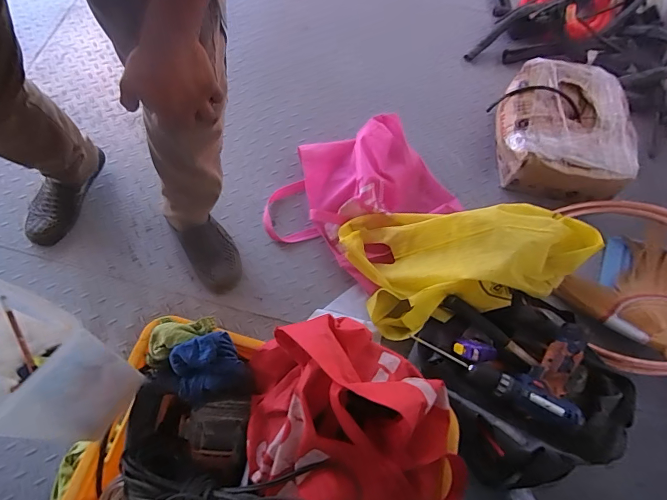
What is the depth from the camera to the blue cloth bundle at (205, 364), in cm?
61.3
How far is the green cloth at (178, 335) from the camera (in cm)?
63.2
